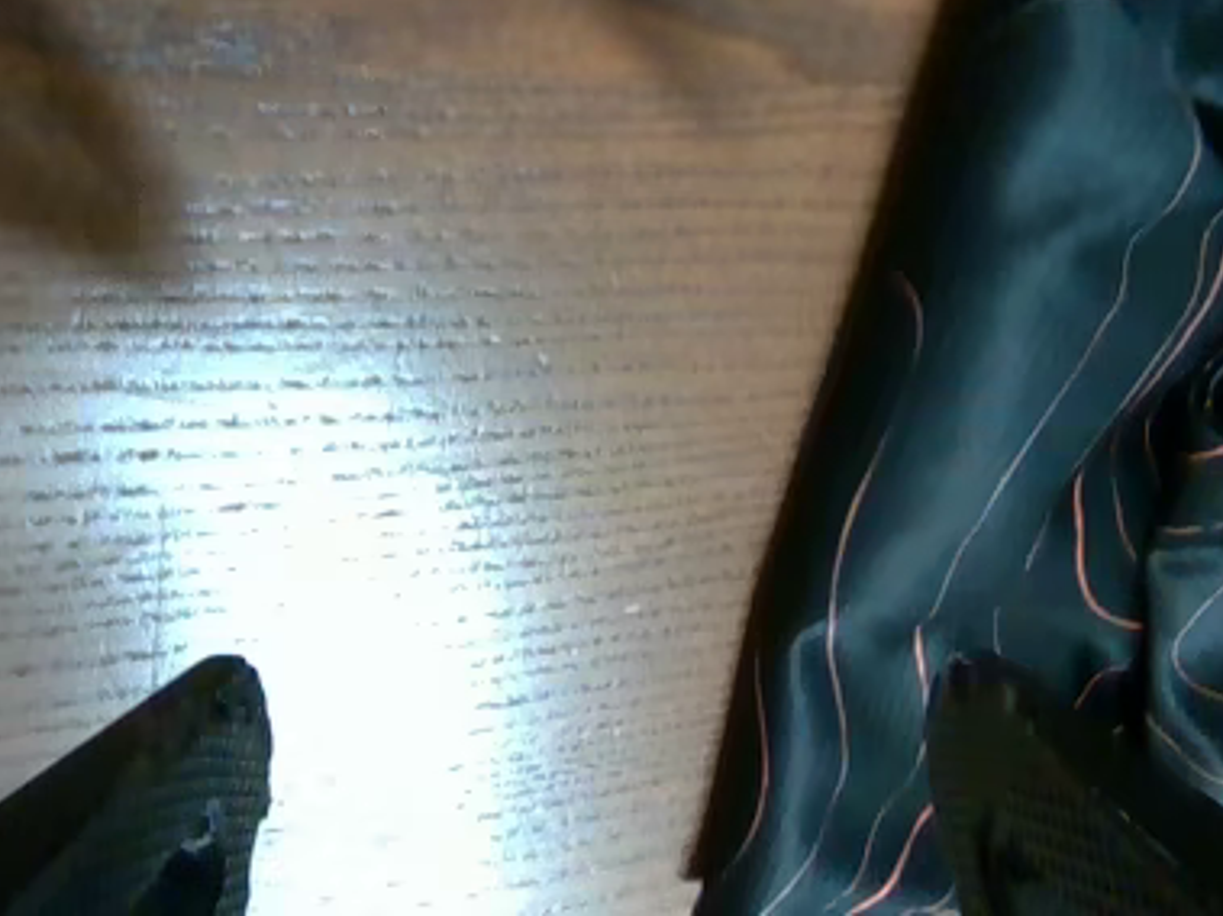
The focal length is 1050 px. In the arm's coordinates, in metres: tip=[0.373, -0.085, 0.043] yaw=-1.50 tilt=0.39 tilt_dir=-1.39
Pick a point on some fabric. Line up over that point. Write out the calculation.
Fabric: at (1208, 469)
Spot straight below the gripper: (443, 434)
Offset right in the image: about 0.142 m
Offset up in the image: about -0.031 m
Image right, in the arm's axes = (cos(yaw), sin(yaw)) = (cos(-1.50), sin(-1.50)) = (0.071, -0.997)
Image up, in the arm's axes = (-sin(yaw), cos(yaw)) = (0.997, 0.071)
Move = offset right * image right + offset up * image up = 0.142 * (0.071, -0.997) + (-0.031) * (0.997, 0.071) = (-0.021, -0.144) m
New position = tip + move = (0.373, -0.085) + (-0.021, -0.144) = (0.352, -0.229) m
Length of the move = sqrt((-0.021)^2 + (-0.144)^2) = 0.146 m
Already lined up (within 0.02 m)? 0.146 >= 0.02, so no
